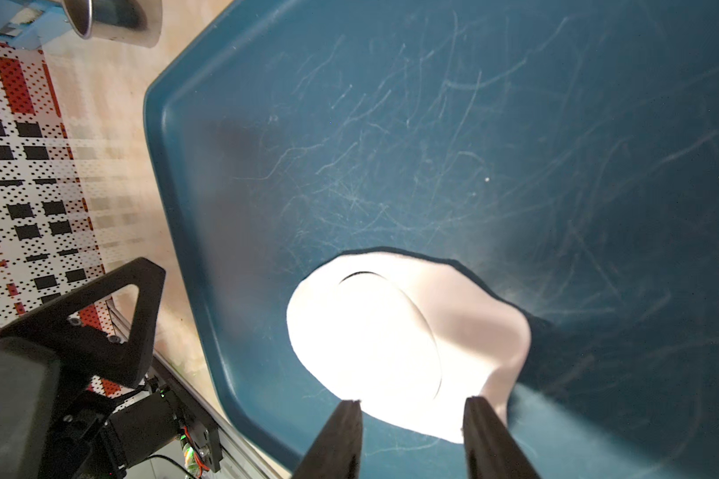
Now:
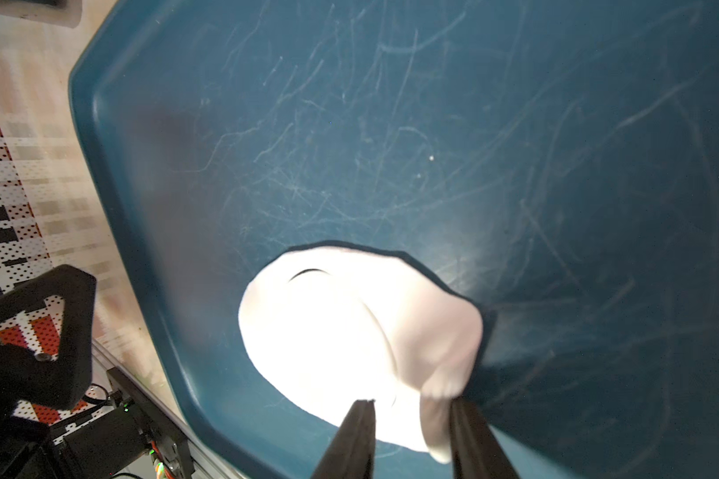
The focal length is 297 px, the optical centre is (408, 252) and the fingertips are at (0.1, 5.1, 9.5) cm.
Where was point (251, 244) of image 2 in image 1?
[305, 247]
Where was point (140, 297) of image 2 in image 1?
[189, 290]
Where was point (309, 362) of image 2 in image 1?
[354, 356]
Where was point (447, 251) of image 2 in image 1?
[496, 261]
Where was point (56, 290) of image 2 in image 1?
[133, 280]
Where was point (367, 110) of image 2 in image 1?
[429, 135]
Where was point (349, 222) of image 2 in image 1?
[404, 232]
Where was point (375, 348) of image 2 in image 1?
[422, 346]
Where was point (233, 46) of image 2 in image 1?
[306, 73]
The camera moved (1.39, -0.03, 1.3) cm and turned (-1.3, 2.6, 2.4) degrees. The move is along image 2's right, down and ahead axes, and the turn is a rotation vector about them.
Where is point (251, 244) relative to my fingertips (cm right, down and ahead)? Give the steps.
Same point in image 1: (305, 247)
Lens distortion: small
With the camera's turn undone = (305, 247) rotated by (1.3, -2.6, -2.4) degrees = (289, 245)
Disparity in x = 289 − 251 = 38 px
Pixels from centre = 289 − 408 = -119 px
Depth = (focal length × move right − pixels from centre × move ahead) ÷ disparity = (297 × 1.39 − (-119) × 1.3) ÷ 38 = (412.83 − (-154.7)) ÷ 38 = 567.53 ÷ 38 = 14.9 cm
Right of the camera = (x − centre x) × depth ÷ focal length = (251 − 408) × 14.9 ÷ 297 = -7.9 cm
Down from the camera = (y − centre y) × depth ÷ focal length = (244 − 252) × 14.9 ÷ 297 = -0.4 cm
Offset = (right, down, depth) − fingertips = (-7.9, -0.4, 14.9) − (0.1, 5.1, 9.5) = (-8.0, -5.5, 5.4) cm
Between the fingers? no
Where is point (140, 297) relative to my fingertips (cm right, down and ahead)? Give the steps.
Same point in image 1: (189, 290)
Lens distortion: small
With the camera's turn undone = (189, 290) rotated by (1.3, -2.6, -2.4) degrees = (170, 294)
Disparity in x = 170 − 140 = 30 px
Pixels from centre = 170 − 408 = -238 px
Depth = (focal length × move right − pixels from centre × move ahead) ÷ disparity = (297 × 1.39 − (-238) × 1.3) ÷ 30 = (412.83 − (-309.4)) ÷ 30 = 722.23 ÷ 30 = 24.1 cm
Right of the camera ≈ -21.9 cm
Down from the camera ≈ 3.4 cm
Offset = (right, down, depth) − fingertips = (-21.9, 3.4, 24.1) − (0.1, 5.1, 9.5) = (-22.0, -1.7, 14.6) cm
Between the fingers? no
